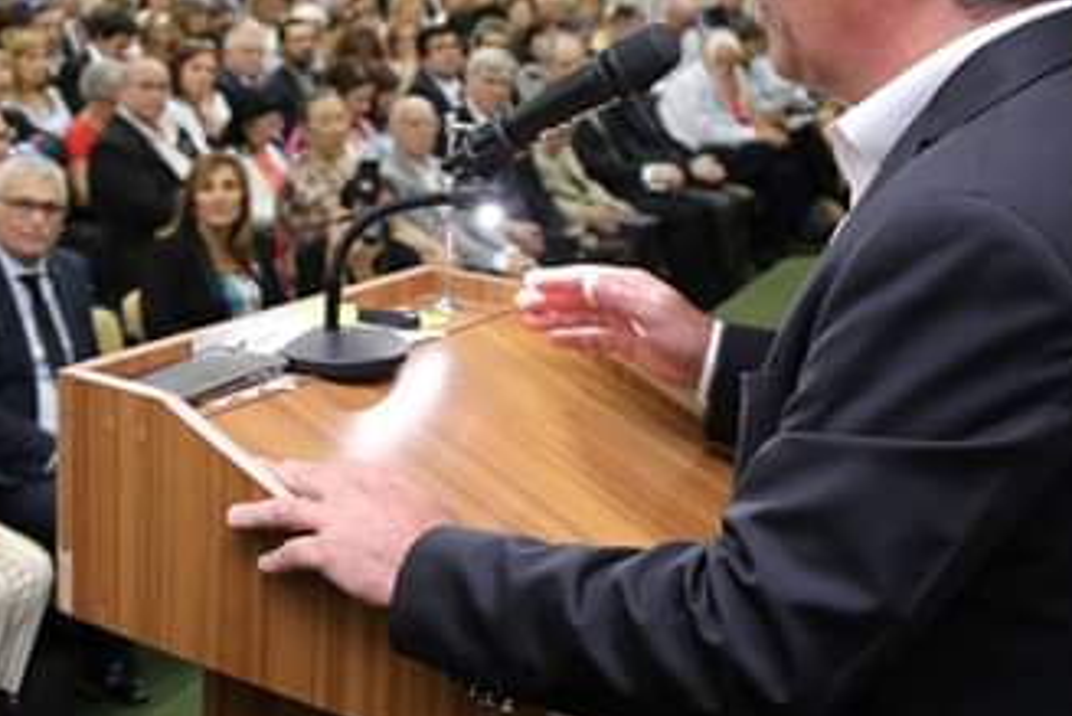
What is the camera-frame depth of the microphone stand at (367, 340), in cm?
183.0
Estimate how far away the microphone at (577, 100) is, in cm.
182.8
